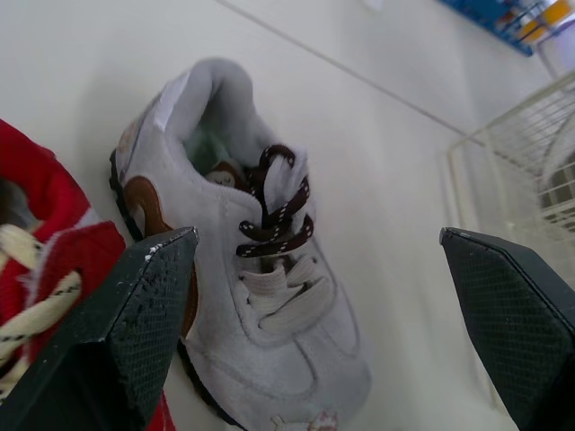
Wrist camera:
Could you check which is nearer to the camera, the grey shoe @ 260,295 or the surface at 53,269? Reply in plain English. Of the grey shoe @ 260,295 and the surface at 53,269, nearest the camera position is the surface at 53,269.
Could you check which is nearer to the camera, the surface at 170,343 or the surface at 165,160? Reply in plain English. Of the surface at 170,343 and the surface at 165,160, nearest the camera position is the surface at 170,343.
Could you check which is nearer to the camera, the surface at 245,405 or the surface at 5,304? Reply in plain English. Of the surface at 245,405 and the surface at 5,304, nearest the camera position is the surface at 5,304.
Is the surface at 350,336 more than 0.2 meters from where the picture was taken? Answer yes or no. No.
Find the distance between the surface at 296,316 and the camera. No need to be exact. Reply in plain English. The surface at 296,316 sits 0.14 meters from the camera.
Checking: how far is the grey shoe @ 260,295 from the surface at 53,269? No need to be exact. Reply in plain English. The segment joining the grey shoe @ 260,295 and the surface at 53,269 has a length of 0.07 meters.
